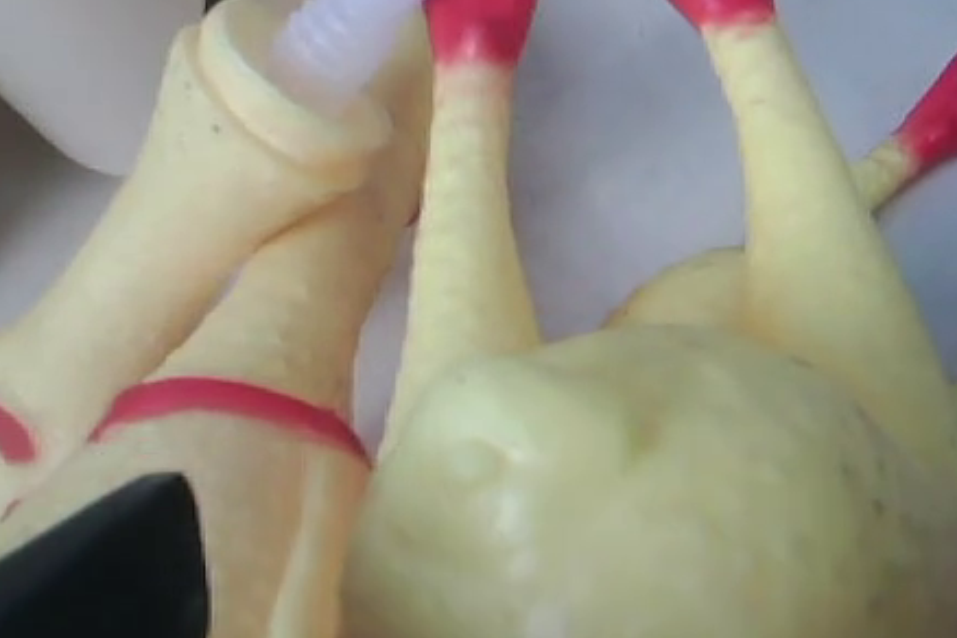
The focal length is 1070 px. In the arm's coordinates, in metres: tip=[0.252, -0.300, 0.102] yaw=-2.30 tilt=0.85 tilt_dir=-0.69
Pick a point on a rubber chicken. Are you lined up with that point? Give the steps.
Rubber chicken: at (667, 586)
Where the gripper would land if lowered vertically: (639, 551)
Offset right in the picture ~ 0.003 m
Offset up in the picture ~ -0.008 m
Picture right, in the arm's axes = (cos(yaw), sin(yaw)) = (cos(-2.30), sin(-2.30)) = (-0.666, -0.746)
Picture up, in the arm's axes = (-sin(yaw), cos(yaw)) = (0.746, -0.666)
Move = offset right * picture right + offset up * picture up = 0.003 * (-0.666, -0.746) + (-0.008) * (0.746, -0.666) = (-0.008, 0.003) m
Target = tip + move = (0.252, -0.300) + (-0.008, 0.003) = (0.244, -0.297) m
Length of the move = sqrt((-0.008)**2 + 0.003**2) = 0.009 m
Lined up (within 0.02 m)? 0.009 < 0.02, so yes
